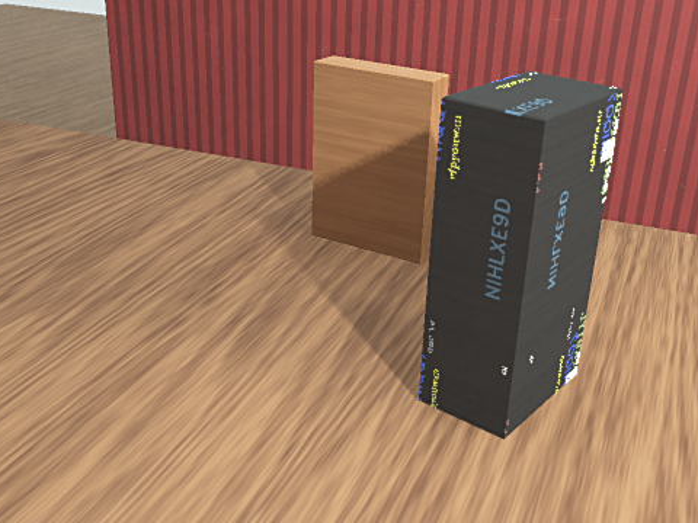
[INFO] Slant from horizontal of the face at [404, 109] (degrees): 90°
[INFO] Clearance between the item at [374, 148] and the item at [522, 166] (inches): 4.0 in
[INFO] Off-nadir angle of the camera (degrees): 65°
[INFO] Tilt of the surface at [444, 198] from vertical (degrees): 0°
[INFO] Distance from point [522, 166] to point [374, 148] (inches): 8.2 in
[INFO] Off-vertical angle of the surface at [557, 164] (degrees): 0°
